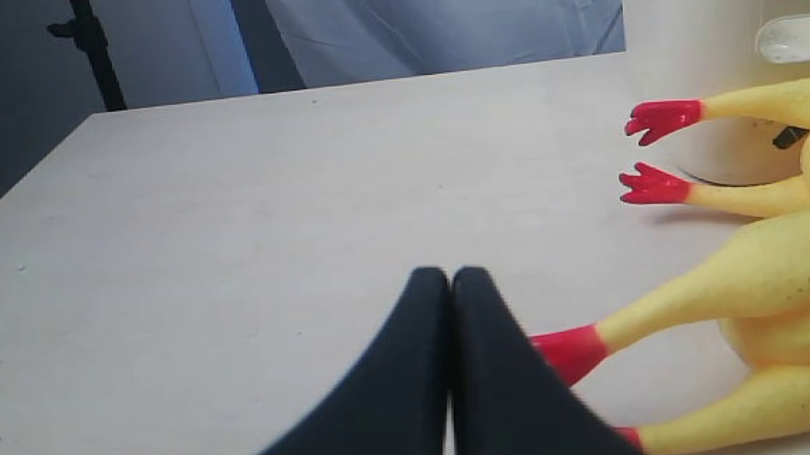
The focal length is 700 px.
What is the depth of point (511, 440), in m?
0.068
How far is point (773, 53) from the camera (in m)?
0.412
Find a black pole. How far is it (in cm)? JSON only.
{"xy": [88, 34], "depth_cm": 79.6}
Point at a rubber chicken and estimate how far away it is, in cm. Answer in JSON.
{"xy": [802, 288], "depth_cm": 27.7}
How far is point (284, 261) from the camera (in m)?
0.462
